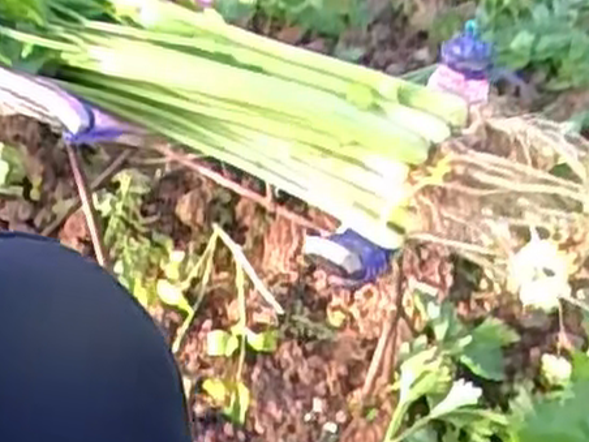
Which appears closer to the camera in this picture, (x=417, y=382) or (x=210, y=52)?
(x=210, y=52)

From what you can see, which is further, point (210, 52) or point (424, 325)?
point (424, 325)

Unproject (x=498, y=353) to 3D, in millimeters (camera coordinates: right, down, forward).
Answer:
(155, 102, 786)

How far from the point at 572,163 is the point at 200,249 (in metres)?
0.37

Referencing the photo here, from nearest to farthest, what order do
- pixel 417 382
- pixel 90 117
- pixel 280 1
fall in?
pixel 90 117 → pixel 417 382 → pixel 280 1

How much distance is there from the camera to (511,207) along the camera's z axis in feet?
1.90

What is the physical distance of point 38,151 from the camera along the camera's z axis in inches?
36.51

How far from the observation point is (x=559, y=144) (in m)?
0.58

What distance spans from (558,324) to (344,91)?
0.32m

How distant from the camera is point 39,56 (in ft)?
2.00

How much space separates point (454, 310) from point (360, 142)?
0.838 ft

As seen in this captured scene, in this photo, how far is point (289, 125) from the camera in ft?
1.99

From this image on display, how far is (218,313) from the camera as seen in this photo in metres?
0.80

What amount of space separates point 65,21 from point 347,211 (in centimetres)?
22.1

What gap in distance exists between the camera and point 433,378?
735 millimetres

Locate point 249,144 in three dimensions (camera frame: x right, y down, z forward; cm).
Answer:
(-2.8, -4.7, 61.1)

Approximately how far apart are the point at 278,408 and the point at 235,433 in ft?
0.12

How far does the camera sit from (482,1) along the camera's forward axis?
1023 mm

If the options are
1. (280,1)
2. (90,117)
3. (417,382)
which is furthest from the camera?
(280,1)

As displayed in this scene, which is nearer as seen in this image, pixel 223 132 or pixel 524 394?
pixel 223 132

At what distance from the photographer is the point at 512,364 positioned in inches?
30.96

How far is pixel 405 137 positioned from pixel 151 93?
0.527ft

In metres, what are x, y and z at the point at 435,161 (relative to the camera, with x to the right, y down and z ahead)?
(0.078, -0.033, 0.571)
